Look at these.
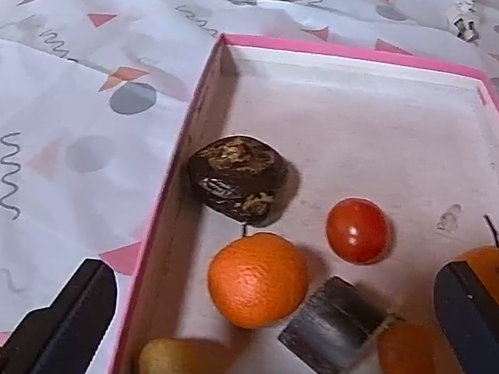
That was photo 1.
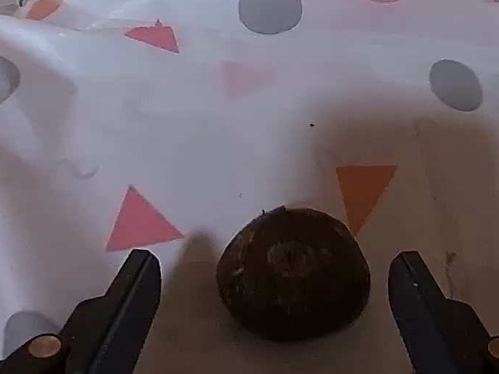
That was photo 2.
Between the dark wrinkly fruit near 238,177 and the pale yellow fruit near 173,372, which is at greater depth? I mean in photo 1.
the dark wrinkly fruit
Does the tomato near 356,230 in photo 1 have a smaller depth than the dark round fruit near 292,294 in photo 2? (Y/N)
N
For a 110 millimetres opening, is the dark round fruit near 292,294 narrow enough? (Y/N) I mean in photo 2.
Y
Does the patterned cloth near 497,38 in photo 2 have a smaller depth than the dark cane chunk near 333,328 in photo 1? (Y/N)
N
